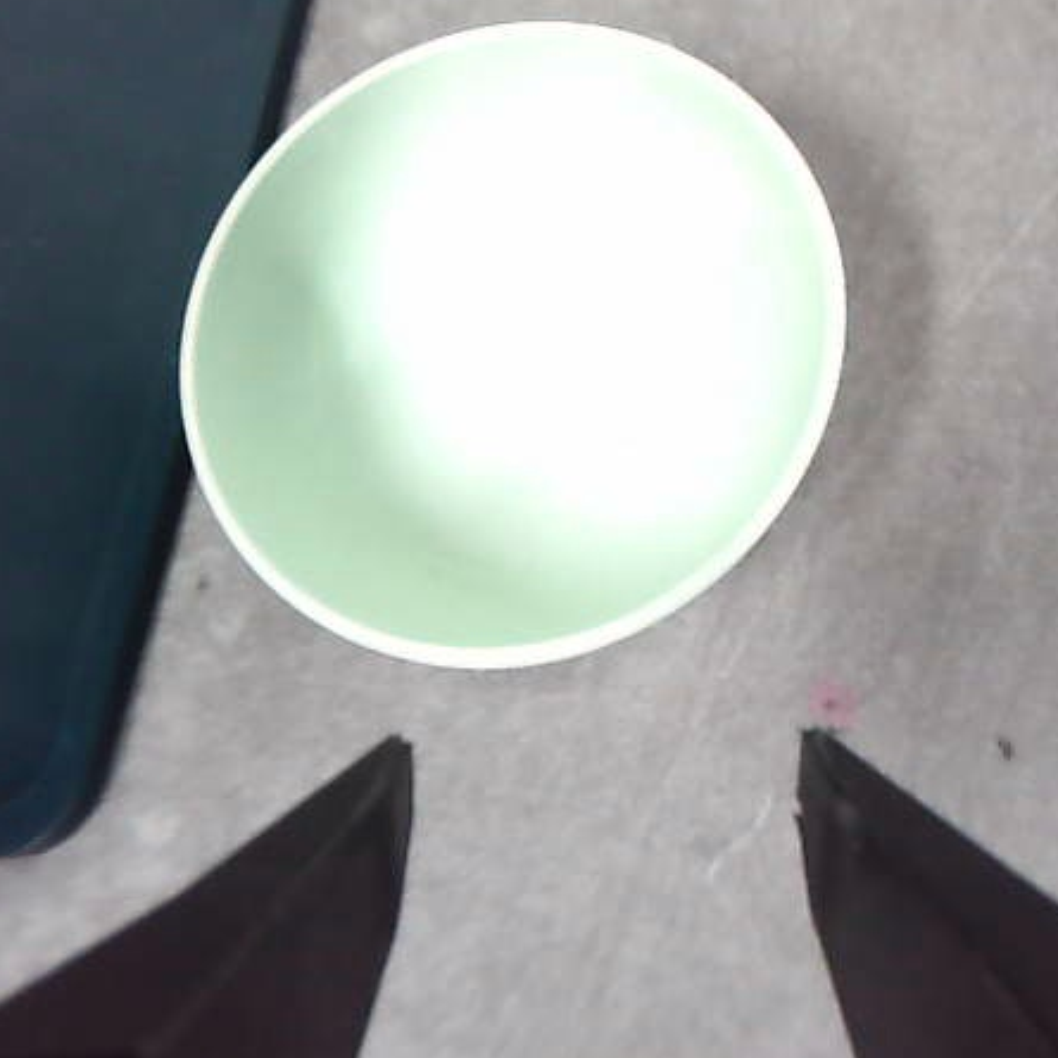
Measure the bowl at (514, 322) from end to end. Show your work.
Physical size: about 13.5 cm
Edge pixels: (227, 534), (797, 155)
Apparent size = sqrt((797 - 227)^2 + (534 - 155)^2) = 685 px
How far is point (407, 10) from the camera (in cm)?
30.4
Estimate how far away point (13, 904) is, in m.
0.262
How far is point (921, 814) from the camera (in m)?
0.104
